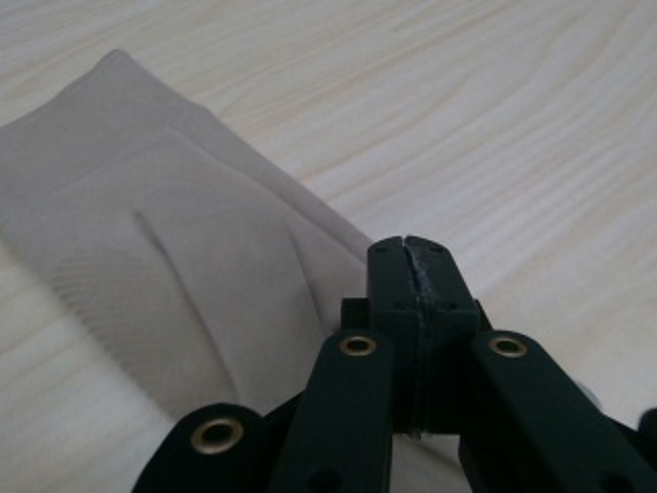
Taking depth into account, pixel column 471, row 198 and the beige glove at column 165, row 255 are 12 centimetres apart.
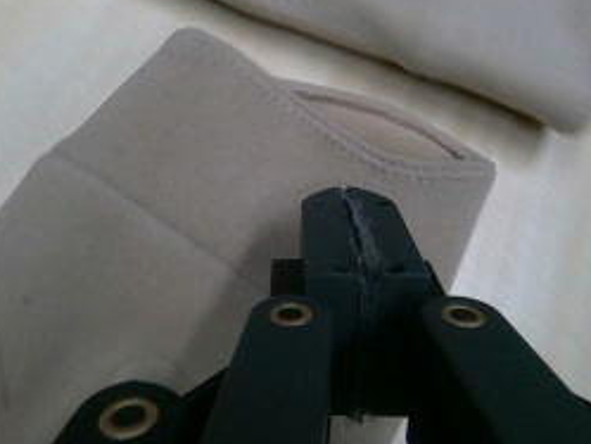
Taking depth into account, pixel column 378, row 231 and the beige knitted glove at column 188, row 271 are 4 centimetres apart.
